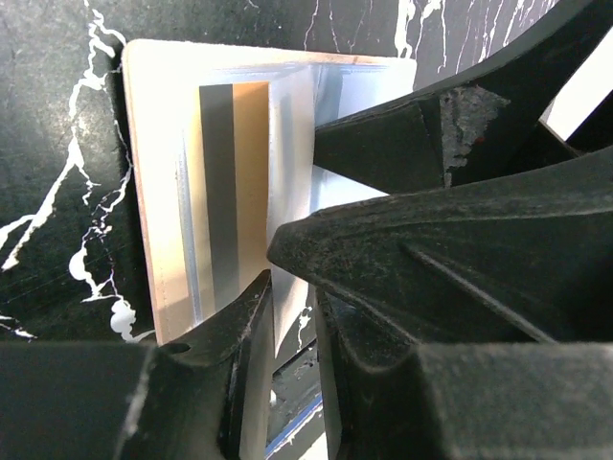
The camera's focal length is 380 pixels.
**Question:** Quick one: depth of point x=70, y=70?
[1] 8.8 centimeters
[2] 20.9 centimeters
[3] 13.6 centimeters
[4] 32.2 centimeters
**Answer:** [1] 8.8 centimeters

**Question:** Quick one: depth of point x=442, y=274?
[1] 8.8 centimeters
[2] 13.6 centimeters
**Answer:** [1] 8.8 centimeters

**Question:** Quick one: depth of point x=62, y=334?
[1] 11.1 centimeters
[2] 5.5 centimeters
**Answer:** [1] 11.1 centimeters

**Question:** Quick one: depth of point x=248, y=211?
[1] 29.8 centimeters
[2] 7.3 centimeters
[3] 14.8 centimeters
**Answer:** [3] 14.8 centimeters

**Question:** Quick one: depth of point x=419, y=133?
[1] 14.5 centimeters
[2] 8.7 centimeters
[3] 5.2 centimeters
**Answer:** [1] 14.5 centimeters

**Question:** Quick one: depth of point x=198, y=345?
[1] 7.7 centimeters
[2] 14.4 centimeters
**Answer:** [1] 7.7 centimeters

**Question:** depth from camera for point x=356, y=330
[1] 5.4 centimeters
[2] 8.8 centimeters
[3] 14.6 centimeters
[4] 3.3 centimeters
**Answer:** [2] 8.8 centimeters

